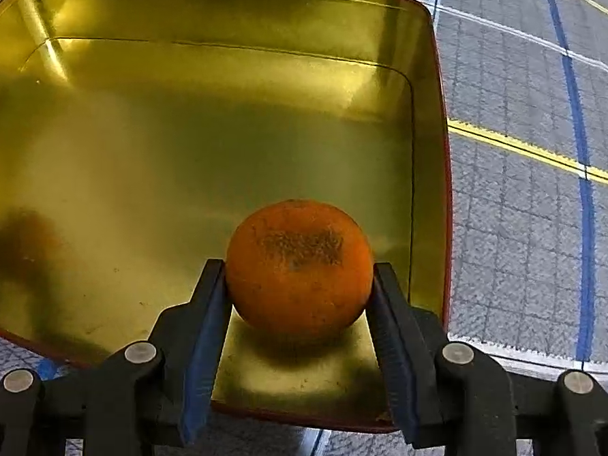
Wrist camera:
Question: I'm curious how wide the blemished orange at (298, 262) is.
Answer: Approximately 3.9 centimetres

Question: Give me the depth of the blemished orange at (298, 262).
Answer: Approximately 10.2 centimetres

